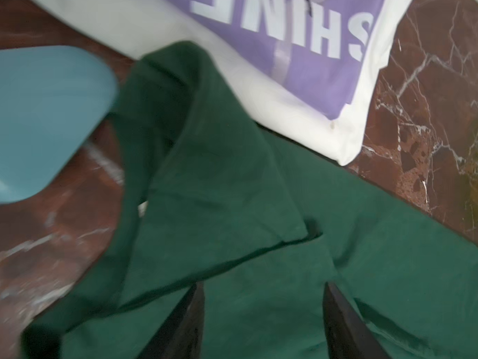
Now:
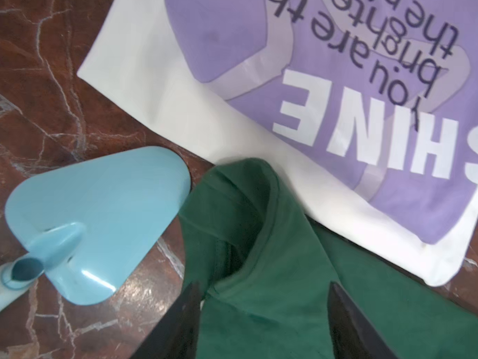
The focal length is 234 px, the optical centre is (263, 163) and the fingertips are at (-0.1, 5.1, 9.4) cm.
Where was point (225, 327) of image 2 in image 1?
[172, 215]
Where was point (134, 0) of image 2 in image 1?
out of view
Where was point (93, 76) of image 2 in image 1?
out of view
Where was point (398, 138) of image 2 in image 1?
[297, 19]
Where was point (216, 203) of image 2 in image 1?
[150, 95]
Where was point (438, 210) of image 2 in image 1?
[336, 82]
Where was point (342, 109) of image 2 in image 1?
out of view
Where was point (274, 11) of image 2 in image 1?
out of view
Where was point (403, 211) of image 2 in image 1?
[310, 86]
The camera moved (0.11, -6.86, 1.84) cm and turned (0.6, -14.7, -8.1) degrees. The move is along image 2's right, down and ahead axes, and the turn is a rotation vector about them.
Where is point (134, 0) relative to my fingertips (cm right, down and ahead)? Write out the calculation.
In image 1: out of view, so can't triangulate
Depth by eye ≈ 11.5 cm
Right of the camera ≈ -6.3 cm
Down from the camera ≈ -7.5 cm
Offset = (right, down, depth) - fingertips = (-6.3, -7.5, 11.5) - (-0.1, 5.1, 9.4) = (-6.2, -12.6, 2.1) cm
Between the fingers? no
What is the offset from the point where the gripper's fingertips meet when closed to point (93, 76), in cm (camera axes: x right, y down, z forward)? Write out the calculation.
In image 1: out of view, so can't triangulate
Depth by eye ≈ 11.7 cm
Right of the camera ≈ -8.5 cm
Down from the camera ≈ -4.1 cm
Offset = (right, down, depth) - fingertips = (-8.5, -4.1, 11.7) - (-0.1, 5.1, 9.4) = (-8.4, -9.2, 2.3) cm
Between the fingers? no
